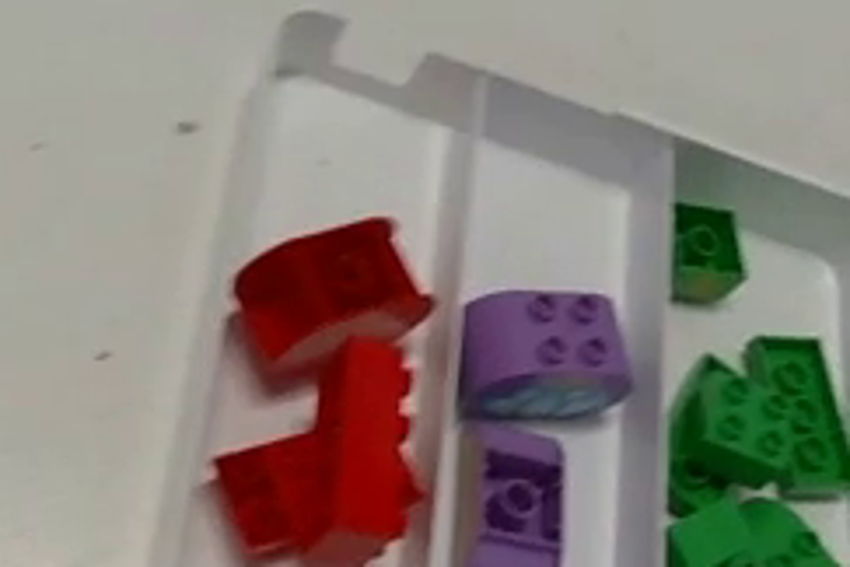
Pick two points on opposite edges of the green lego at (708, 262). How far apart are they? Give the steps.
True size ≈ 3.9 cm
Edges: (708, 208), (708, 302)
Apparent size = 302 − 208 = 94 px
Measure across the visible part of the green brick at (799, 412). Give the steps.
True size ≈ 6.5 cm
Edges: (779, 338), (822, 493)
Apparent size = √((822 − 779)² + (493 − 338)²) = 161 px
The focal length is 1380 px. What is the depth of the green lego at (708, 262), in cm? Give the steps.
Distance = focal length × true size ÷ apparent size = 1380 × 3.9 ÷ 94 = 57.3 cm
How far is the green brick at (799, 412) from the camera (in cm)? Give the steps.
Distance = focal length × true size ÷ apparent size = 1380 × 6.5 ÷ 161 = 55.7 cm
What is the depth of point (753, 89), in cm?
62.2
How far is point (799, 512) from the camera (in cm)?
52.6
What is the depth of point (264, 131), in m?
0.51
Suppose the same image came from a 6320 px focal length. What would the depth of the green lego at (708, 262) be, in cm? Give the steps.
Distance = focal length × true size ÷ apparent size = 6320 × 3.9 ÷ 94 = 262.2 cm
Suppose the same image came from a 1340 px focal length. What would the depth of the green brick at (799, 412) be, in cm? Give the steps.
Distance = focal length × true size ÷ apparent size = 1340 × 6.5 ÷ 161 = 54.1 cm
